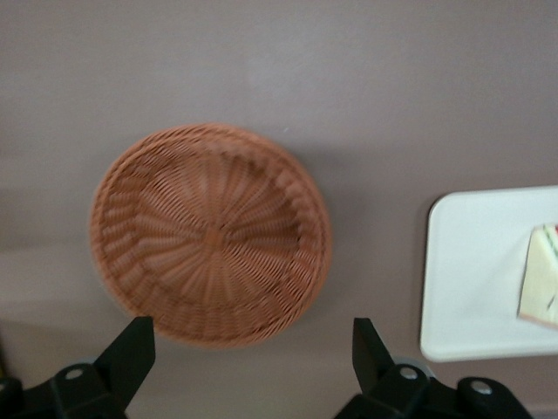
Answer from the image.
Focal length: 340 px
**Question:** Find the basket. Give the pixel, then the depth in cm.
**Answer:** <209, 236>, 45.4cm

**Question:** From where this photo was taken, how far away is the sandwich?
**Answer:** Roughly 48.7cm from the viewpoint.

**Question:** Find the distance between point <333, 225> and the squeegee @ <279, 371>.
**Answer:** I can't spot any squeegee.

